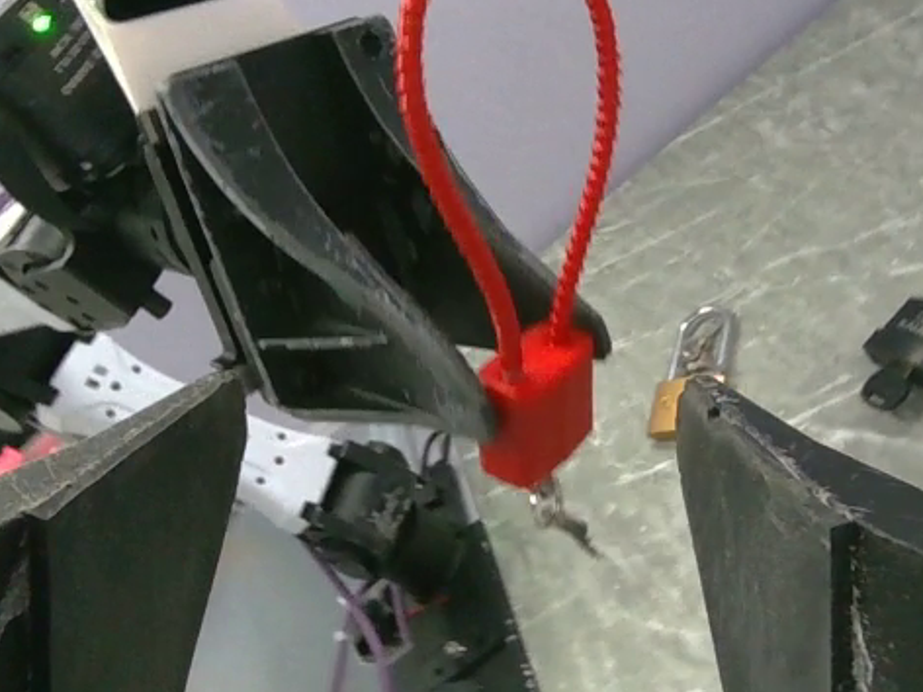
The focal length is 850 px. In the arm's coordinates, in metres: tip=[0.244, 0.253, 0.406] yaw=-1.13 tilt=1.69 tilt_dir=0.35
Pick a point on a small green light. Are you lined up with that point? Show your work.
Small green light: pixel (36, 22)
Going straight down, the gripper lands: below the picture
Offset right in the picture ≈ -0.115 m
Offset up in the picture ≈ 0.162 m
Picture right, in the arm's axes = (cos(yaw), sin(yaw)) = (cos(-1.13), sin(-1.13)) = (0.427, -0.904)
Picture up, in the arm's axes = (-sin(yaw), cos(yaw)) = (0.904, 0.427)
Move = offset right * picture right + offset up * picture up = -0.115 * (0.427, -0.904) + 0.162 * (0.904, 0.427) = (0.097, 0.173) m
Goal = tip + move = (0.244, 0.253) + (0.097, 0.173) = (0.341, 0.426) m
Distance to move = sqrt(0.097^2 + 0.173^2) = 0.198 m
Lined up (within 0.02 m)? 0.198 >= 0.02, so no
